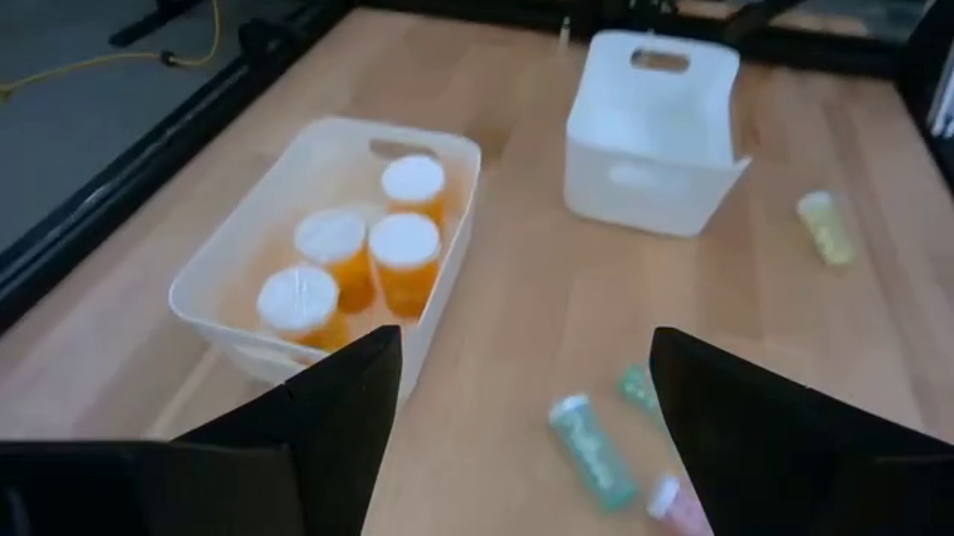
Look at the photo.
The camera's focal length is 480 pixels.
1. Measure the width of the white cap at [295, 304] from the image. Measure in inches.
I'd estimate 1.7 in.
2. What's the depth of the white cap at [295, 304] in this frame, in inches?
I'd say 10.7 in.
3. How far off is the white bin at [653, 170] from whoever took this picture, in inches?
14.3 in, roughly.
